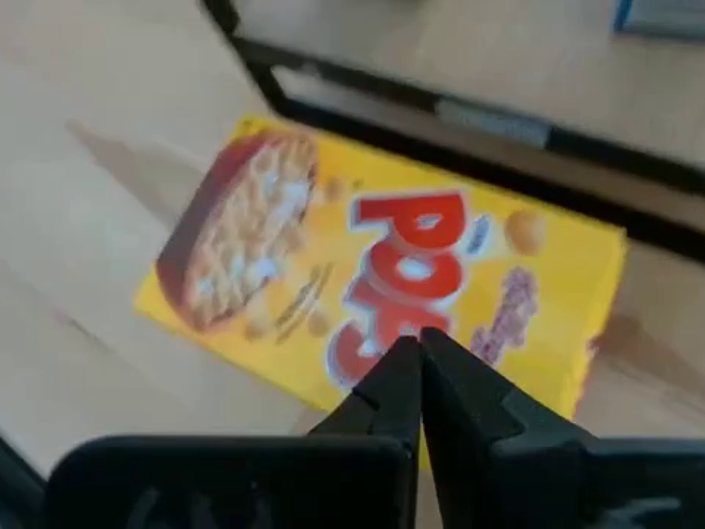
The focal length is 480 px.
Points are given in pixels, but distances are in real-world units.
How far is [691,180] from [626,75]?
0.107 feet

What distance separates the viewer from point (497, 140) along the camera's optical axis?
6.95 inches

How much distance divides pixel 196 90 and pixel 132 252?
0.271 ft

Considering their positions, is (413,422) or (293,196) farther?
(293,196)

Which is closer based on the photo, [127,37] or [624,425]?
[624,425]

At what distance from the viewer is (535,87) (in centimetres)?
13.0

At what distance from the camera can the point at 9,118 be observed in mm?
260

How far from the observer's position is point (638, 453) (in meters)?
0.034

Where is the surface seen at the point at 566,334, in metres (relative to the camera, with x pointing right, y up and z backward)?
(0.051, -0.017, -0.111)

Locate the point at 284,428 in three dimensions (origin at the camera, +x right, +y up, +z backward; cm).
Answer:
(-2.3, -5.7, -16.6)

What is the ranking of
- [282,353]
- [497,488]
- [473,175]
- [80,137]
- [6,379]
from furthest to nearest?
[80,137] > [6,379] > [473,175] > [282,353] > [497,488]

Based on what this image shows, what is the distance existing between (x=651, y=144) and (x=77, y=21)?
29.6 cm

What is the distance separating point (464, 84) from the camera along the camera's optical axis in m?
0.137

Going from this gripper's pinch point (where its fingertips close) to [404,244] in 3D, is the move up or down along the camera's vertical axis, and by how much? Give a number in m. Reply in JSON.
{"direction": "up", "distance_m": 0.024}

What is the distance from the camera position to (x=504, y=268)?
120 millimetres

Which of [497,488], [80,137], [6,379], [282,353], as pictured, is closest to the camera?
[497,488]

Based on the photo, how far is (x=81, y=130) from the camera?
0.242m

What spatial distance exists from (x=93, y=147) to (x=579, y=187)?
21.9cm

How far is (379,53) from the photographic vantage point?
0.487 ft

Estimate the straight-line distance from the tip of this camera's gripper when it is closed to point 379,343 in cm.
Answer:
1.6

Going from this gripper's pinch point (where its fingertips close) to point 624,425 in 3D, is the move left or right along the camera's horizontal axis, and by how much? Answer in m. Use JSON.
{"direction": "right", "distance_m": 0.066}

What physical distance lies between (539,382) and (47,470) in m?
0.185

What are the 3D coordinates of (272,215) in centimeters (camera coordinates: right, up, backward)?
(-2.4, 1.5, -14.5)

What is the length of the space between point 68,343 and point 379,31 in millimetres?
174

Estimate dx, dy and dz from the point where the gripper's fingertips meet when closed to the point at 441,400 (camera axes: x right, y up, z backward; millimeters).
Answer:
(0, -4, 29)

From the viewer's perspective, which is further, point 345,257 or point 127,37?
point 127,37

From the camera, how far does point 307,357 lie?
126 mm
